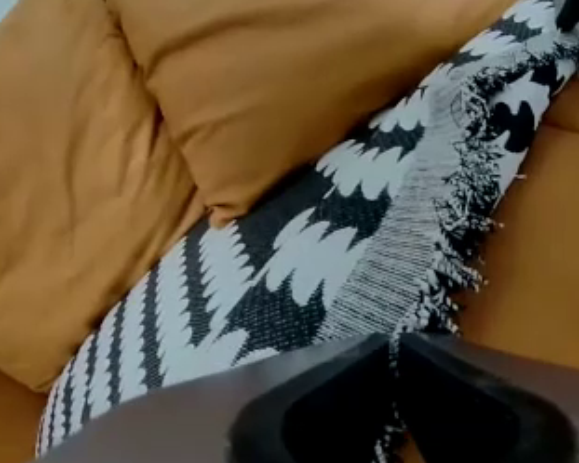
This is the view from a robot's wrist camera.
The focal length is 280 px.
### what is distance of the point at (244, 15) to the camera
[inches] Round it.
9 in.

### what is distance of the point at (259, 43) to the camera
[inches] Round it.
9 in.

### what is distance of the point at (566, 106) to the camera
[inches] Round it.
5 in.

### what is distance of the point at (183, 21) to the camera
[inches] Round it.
9 in.

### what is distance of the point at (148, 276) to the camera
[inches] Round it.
14 in.

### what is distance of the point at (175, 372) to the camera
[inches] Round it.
8 in.

